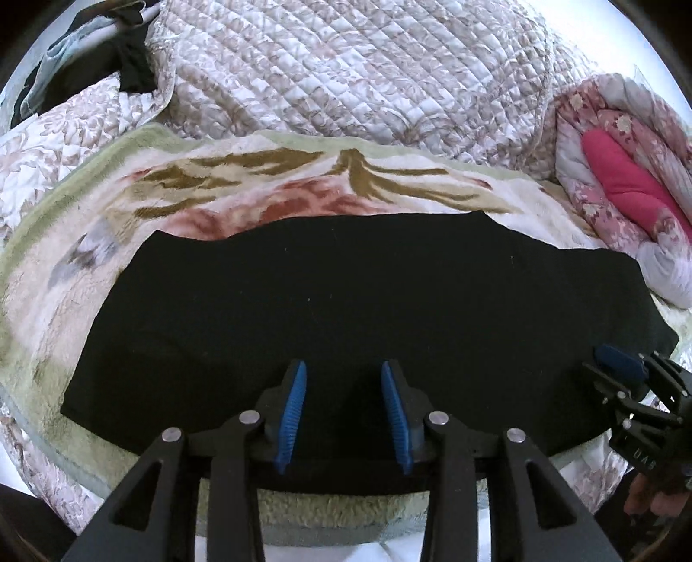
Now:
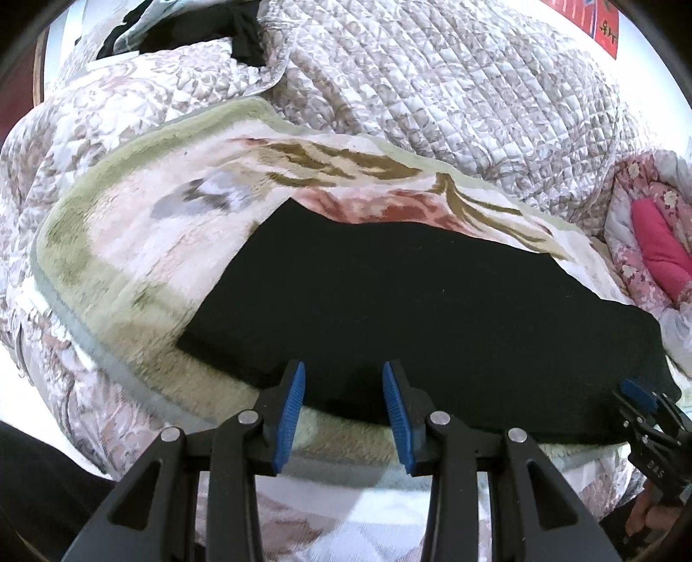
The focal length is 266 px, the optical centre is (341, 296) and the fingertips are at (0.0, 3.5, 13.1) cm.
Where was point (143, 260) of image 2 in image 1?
[37, 335]
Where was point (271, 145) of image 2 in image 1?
[146, 177]
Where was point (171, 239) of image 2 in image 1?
[51, 310]
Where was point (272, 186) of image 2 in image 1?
[139, 224]
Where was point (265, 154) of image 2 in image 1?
[138, 189]
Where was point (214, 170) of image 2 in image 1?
[97, 220]
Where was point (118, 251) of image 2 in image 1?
[27, 328]
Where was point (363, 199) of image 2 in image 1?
[246, 204]
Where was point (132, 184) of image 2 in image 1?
[33, 257]
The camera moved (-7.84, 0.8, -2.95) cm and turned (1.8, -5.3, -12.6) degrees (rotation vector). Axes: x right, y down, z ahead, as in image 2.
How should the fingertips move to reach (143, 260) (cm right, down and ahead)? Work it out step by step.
In image 1: (37, 335)
Lens distortion: too large to triangulate
Depth by eye ≈ 13.7 cm
Right of the camera ≈ -12.9 cm
Down from the camera ≈ -2.4 cm
From the fingertips = (right, down, depth) − fingertips = (-12.9, -2.4, 13.7) − (0.0, 3.5, 13.1) = (-12.9, -5.9, 0.6) cm
Would the fingertips close on that exact spot? no
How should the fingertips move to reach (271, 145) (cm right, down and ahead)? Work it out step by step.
In image 1: (146, 177)
Lens distortion: too large to triangulate
Depth by eye ≈ 25.6 cm
Right of the camera ≈ -7.9 cm
Down from the camera ≈ -16.9 cm
From the fingertips = (right, down, depth) − fingertips = (-7.9, -16.9, 25.6) − (0.0, 3.5, 13.1) = (-7.9, -20.4, 12.5) cm
Would the fingertips close on that exact spot? no
